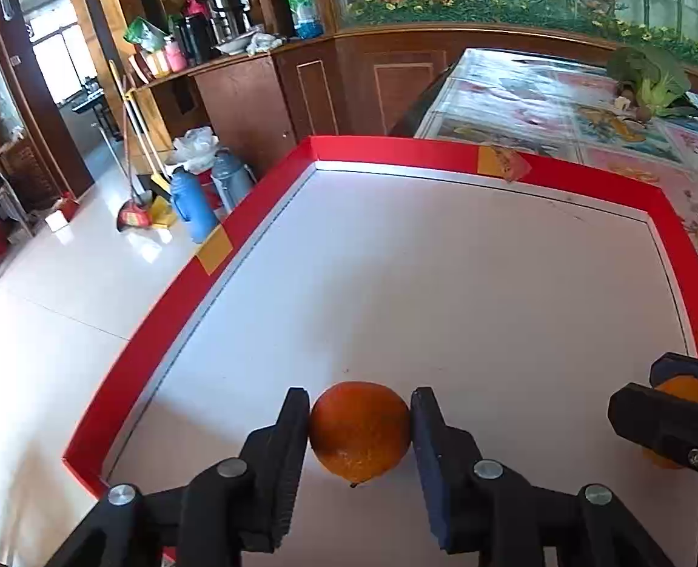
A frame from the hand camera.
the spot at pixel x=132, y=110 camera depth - 148 cm
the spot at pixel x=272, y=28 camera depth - 117 cm
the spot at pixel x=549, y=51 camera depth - 92 cm
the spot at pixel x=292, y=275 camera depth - 19 cm
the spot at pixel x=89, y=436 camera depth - 12 cm
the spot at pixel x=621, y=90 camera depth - 36 cm
